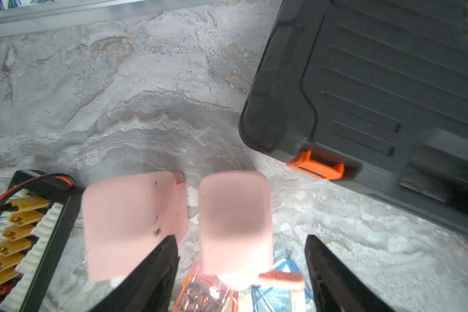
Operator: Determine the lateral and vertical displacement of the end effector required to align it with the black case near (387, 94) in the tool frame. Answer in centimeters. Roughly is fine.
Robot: The gripper should go 11 cm right and 6 cm up.
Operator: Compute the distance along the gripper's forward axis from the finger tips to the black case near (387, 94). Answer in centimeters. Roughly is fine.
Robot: Something like 7 cm.
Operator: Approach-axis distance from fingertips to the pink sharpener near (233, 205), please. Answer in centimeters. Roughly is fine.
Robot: Still 3 cm.
